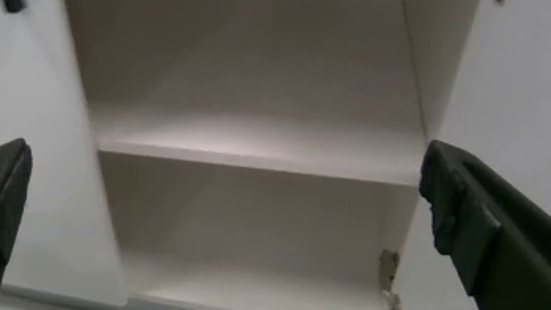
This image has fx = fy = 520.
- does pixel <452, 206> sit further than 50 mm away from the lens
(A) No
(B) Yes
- B
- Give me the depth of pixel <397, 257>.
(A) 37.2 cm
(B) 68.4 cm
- B
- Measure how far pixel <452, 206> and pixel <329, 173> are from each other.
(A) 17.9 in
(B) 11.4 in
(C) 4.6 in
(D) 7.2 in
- A
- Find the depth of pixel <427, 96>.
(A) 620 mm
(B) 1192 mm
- A
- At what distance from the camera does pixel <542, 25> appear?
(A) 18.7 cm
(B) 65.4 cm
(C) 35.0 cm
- C
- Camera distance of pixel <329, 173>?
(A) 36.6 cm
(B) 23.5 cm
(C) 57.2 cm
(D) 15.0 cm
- C
